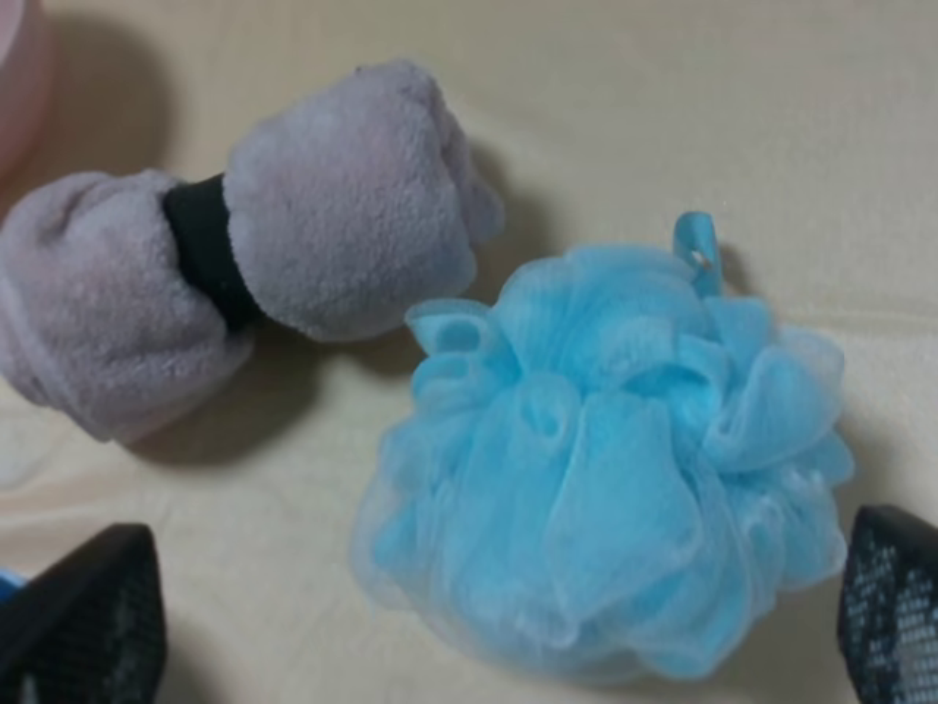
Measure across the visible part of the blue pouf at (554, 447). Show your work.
Actual span ≈ 13.8 cm
Edges: (381, 447), (847, 447)
Span in the image = 847 - 381 = 466 px
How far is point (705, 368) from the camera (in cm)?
24.1
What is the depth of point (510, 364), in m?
0.257
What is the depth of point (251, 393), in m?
0.366
